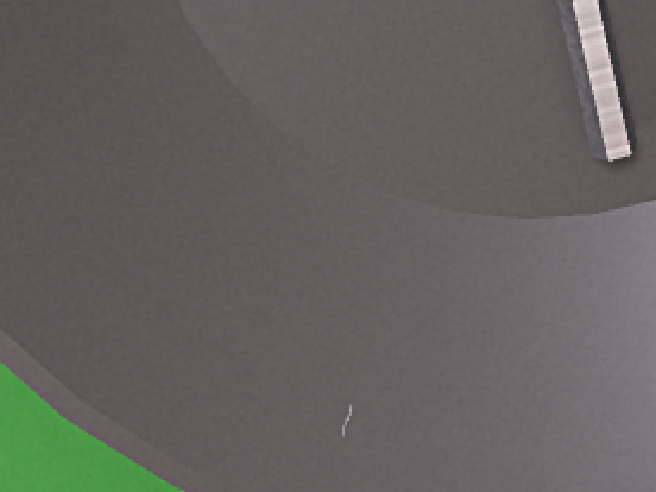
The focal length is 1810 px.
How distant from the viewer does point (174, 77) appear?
0.701 ft

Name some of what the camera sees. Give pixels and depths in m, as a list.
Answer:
- plate (350, 86): 0.218 m

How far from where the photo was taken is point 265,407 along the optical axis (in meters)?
0.217

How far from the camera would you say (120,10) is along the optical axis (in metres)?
0.209

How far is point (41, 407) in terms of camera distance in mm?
236

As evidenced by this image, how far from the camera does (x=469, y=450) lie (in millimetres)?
222
